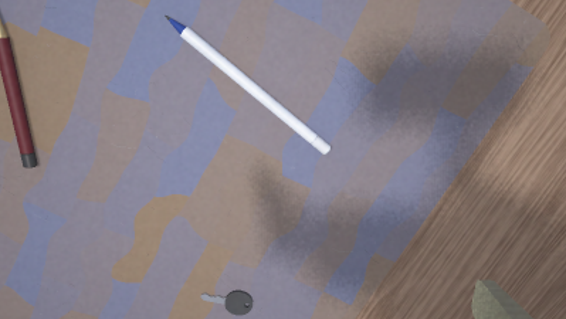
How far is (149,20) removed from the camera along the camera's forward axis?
300 millimetres

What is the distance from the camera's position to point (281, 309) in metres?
0.369

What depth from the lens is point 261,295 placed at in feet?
1.197

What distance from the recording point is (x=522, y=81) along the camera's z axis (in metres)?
0.308

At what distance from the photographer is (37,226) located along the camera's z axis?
0.347 meters

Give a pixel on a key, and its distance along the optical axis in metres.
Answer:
(233, 301), 0.363 metres

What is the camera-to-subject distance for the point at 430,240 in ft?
1.140

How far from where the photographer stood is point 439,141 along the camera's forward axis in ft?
1.056

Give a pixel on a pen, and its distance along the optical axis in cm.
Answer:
(250, 85), 30.4 cm
